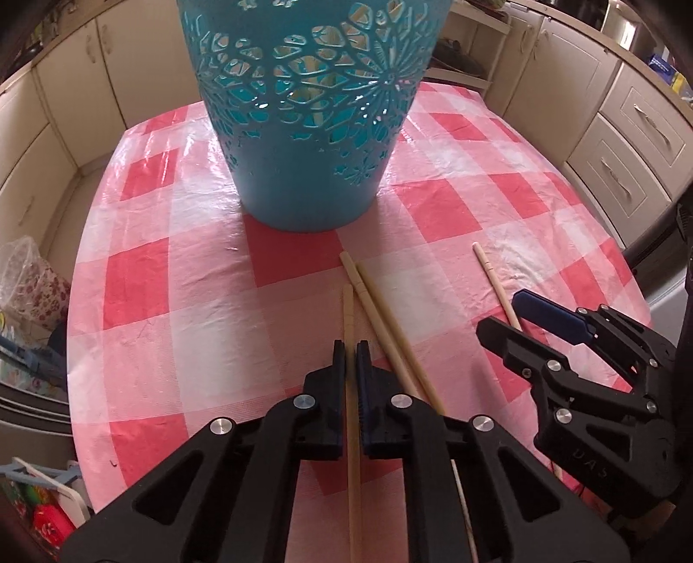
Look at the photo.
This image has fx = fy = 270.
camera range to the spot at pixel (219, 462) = 5.2 centimetres
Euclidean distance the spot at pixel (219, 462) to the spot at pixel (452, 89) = 49.1 centimetres
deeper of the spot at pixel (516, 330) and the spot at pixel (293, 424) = the spot at pixel (516, 330)
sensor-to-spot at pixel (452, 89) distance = 32.2 centimetres
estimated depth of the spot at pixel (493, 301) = 15.4 centimetres
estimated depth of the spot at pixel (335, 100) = 8.4 centimetres
